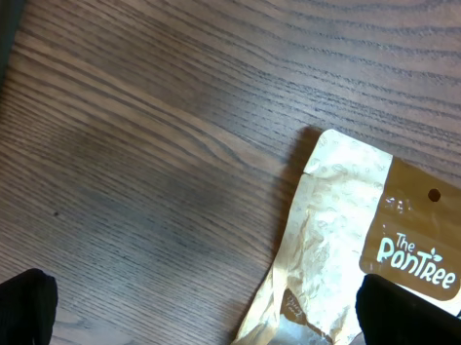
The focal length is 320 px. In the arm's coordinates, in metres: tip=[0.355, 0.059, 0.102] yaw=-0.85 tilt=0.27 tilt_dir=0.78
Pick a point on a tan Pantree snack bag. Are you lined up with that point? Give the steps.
Tan Pantree snack bag: at (382, 220)
Spot straight below the gripper: (204, 196)
Error right in the picture ≈ 0.098 m
Error up in the picture ≈ -0.004 m
Picture right, in the arm's axes = (cos(yaw), sin(yaw)) = (cos(-0.85), sin(-0.85)) = (0.660, -0.751)
Picture up, in the arm's axes = (-sin(yaw), cos(yaw)) = (0.751, 0.660)
Move = error right · picture right + error up · picture up = 0.098 · (0.660, -0.751) + (-0.004) · (0.751, 0.660) = (0.062, -0.076) m
Target = tip + move = (0.355, 0.059) + (0.062, -0.076) = (0.417, -0.017) m
Length of the move = √(0.062² + (-0.076)²) = 0.098 m
Lined up (within 0.02 m)? 0.098 ≥ 0.02, so no
